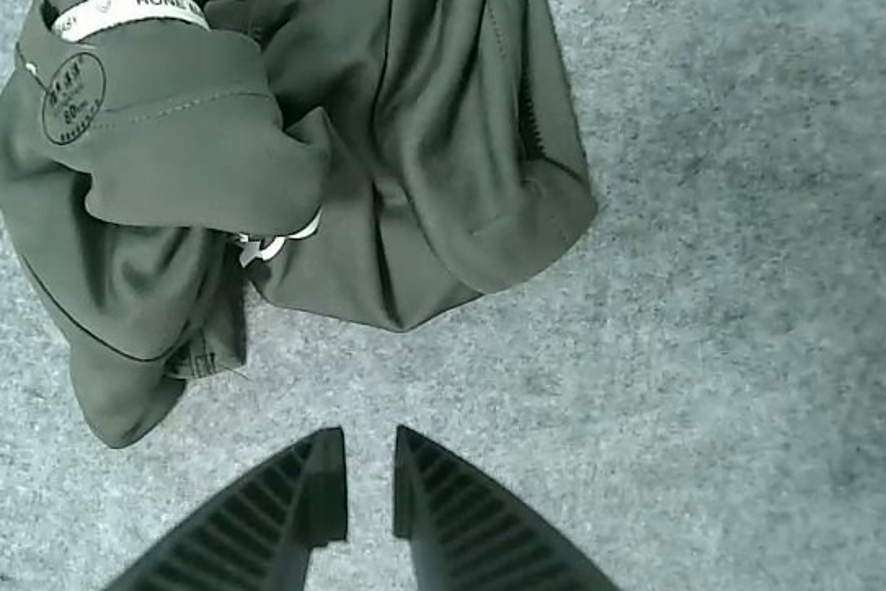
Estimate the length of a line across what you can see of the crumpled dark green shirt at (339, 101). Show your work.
True size ≈ 15.7 cm
Edge pixels: (9, 237), (550, 15)
Apparent size = √((550 - 9)² + (237 - 15)²) = 585 px
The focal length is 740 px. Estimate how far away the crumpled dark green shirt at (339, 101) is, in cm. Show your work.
Distance from the camera = focal length · true size / apparent size = 740 · 15.7 / 585 = 19.9 cm
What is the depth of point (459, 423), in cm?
22.4
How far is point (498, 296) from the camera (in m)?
0.22
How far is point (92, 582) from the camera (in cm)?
25.0
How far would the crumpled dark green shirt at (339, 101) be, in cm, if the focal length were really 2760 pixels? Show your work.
Distance from the camera = focal length · true size / apparent size = 2760 · 15.7 / 585 = 74.1 cm
